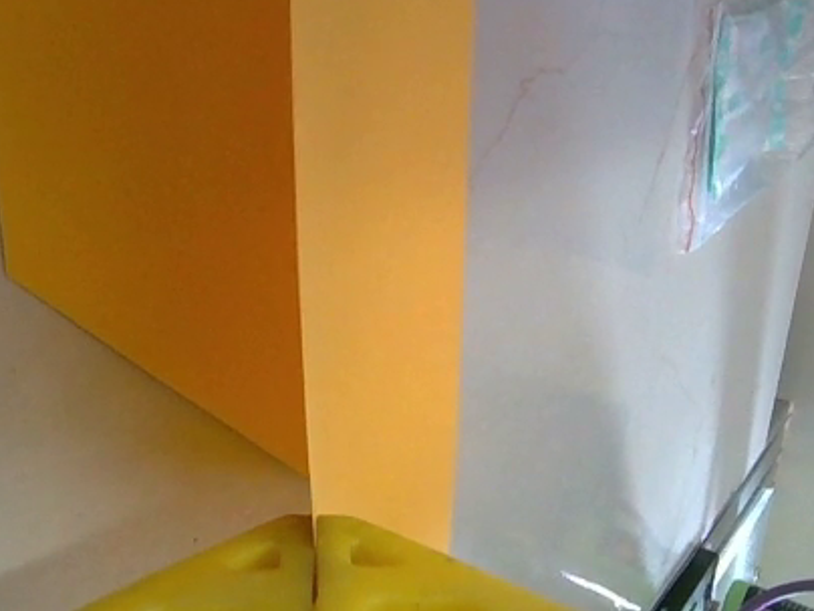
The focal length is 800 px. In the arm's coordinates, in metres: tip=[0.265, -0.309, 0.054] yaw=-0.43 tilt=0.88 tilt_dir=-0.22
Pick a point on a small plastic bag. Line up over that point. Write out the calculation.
Small plastic bag: pixel (774, 43)
Where the gripper would land: (122, 457)
Offset right in the image: about 0.308 m
Offset up in the image: about 0.053 m
Image right, in the arm's axes = (cos(yaw), sin(yaw)) = (cos(-0.43), sin(-0.43)) = (0.909, -0.417)
Image up, in the arm's axes = (-sin(yaw), cos(yaw)) = (0.417, 0.909)
Move = offset right * image right + offset up * image up = 0.308 * (0.909, -0.417) + 0.053 * (0.417, 0.909) = (0.302, -0.080) m
Goal = tip + move = (0.265, -0.309) + (0.302, -0.080) = (0.567, -0.389) m
Distance to move = sqrt(0.302^2 + (-0.080)^2) = 0.312 m
Lined up already (within 0.02 m)? 0.312 >= 0.02, so no
